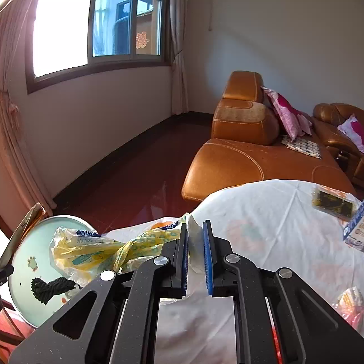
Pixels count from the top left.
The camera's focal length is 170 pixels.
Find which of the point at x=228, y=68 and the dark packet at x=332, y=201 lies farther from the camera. The point at x=228, y=68.
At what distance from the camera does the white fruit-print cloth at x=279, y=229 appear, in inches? Roughly 9.3 in from the viewpoint.
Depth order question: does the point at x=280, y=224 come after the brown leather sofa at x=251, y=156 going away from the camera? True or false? False.
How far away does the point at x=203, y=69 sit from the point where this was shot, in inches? 83.4 in or so.
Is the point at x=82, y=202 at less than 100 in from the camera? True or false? True.
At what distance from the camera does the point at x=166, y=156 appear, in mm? 1727 mm.
